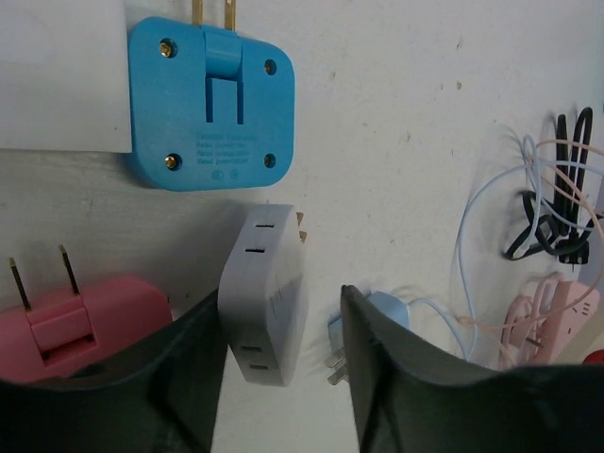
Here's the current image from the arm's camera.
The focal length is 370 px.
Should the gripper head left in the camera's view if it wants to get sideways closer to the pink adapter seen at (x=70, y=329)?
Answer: Yes
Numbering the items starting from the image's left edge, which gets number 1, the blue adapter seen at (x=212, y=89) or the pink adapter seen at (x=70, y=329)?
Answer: The pink adapter
